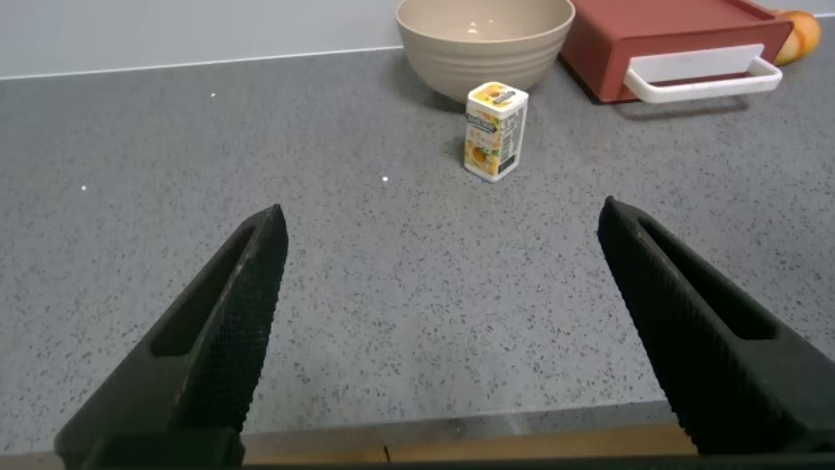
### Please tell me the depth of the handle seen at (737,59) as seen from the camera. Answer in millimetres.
The depth is 465 mm.

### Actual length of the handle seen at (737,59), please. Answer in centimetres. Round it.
It comes to about 16 cm.

